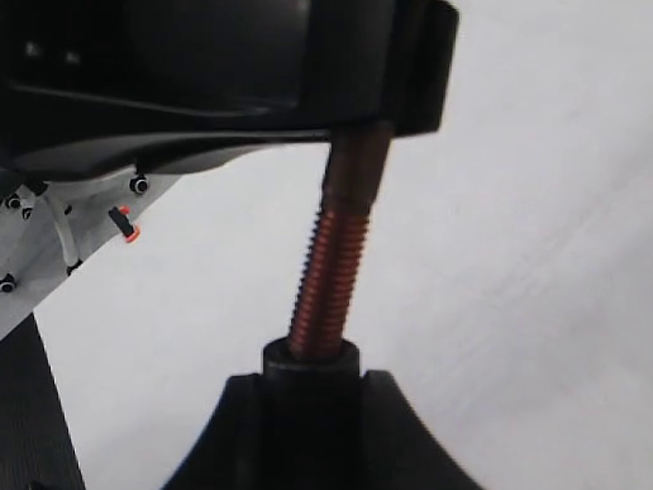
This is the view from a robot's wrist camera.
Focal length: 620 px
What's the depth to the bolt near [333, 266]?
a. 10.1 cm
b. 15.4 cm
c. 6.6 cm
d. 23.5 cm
a.

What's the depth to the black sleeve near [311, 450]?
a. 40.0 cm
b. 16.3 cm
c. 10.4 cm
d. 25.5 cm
c.

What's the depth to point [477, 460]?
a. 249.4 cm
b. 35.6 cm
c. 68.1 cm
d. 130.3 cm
b.

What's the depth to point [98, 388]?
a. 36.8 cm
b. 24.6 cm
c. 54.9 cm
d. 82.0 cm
c.

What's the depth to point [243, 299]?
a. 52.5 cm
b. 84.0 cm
a.

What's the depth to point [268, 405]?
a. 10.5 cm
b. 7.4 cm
a.

